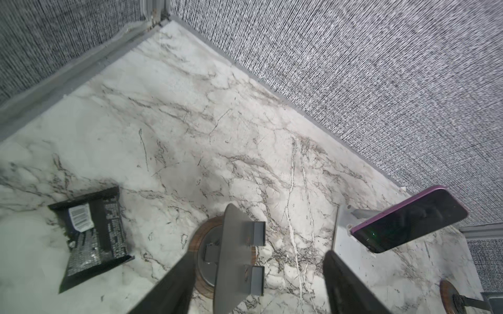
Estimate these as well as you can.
To come at the black packet at (92, 230) from its side facing the gripper, should you approach it from its left or right, in the camera's view? -> right
Is the purple-edged phone the wrong answer to 'which is more to the right in this image, the purple-edged phone or the black packet at (92, 230)?' -> no
Would the purple-edged phone get closer to the centre if the camera's view shifted left? -> no
